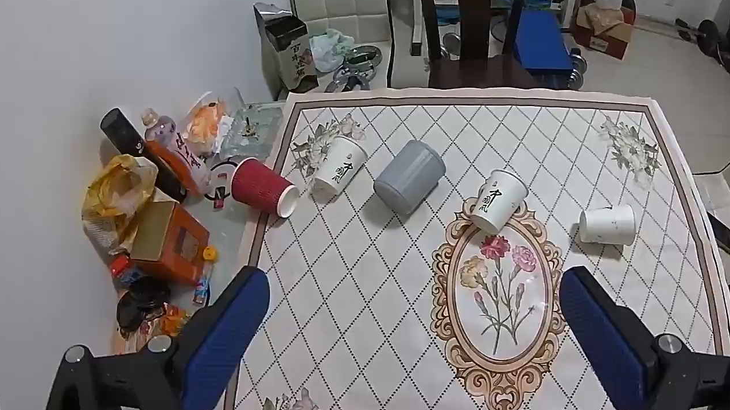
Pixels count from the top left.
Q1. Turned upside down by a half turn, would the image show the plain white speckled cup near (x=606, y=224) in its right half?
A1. no

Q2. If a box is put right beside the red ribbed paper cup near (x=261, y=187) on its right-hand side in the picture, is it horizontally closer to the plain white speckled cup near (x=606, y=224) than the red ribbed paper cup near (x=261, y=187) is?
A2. yes

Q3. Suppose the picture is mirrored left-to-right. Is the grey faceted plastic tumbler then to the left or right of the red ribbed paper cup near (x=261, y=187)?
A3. left

